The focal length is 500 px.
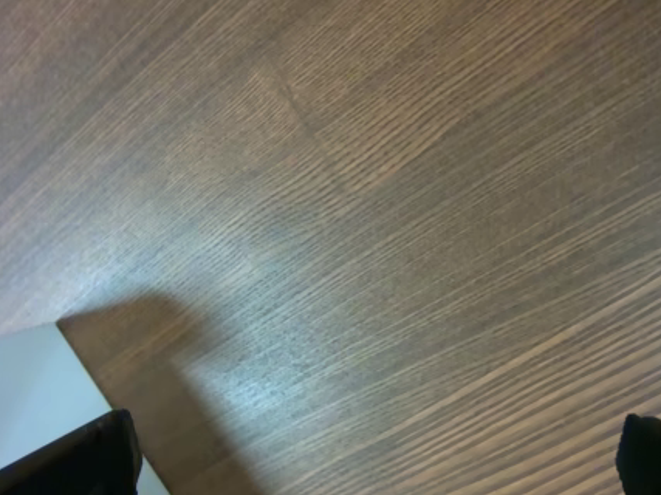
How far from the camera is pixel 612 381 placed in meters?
0.241

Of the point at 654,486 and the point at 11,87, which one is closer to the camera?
the point at 654,486

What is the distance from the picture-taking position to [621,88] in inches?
9.00

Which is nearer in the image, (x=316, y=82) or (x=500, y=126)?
(x=500, y=126)

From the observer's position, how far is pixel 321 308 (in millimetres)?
299

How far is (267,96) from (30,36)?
0.183 m

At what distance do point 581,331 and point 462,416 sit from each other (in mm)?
81

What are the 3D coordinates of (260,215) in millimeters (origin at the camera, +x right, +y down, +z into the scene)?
(-40, -19, 309)

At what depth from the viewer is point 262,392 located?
12.58 inches

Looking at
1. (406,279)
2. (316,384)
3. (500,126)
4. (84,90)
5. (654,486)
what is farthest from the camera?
(84,90)

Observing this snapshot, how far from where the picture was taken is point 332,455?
0.305 meters

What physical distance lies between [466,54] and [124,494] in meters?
0.242

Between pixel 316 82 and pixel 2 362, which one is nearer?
pixel 316 82

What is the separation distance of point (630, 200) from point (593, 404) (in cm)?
10.7

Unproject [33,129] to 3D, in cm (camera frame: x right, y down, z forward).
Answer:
(-20.1, -8.1, 36.9)

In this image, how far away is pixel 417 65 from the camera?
265mm

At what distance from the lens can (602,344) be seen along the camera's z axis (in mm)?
242

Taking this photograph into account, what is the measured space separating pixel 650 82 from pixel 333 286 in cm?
19.6

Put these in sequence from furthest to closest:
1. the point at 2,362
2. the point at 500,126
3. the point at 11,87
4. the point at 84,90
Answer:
the point at 11,87 > the point at 84,90 > the point at 2,362 > the point at 500,126

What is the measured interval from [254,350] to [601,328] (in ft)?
0.660

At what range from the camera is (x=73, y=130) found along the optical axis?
0.356 meters

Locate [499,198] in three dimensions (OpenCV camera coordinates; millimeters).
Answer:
(89, -26, 255)

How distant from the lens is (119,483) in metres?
0.092
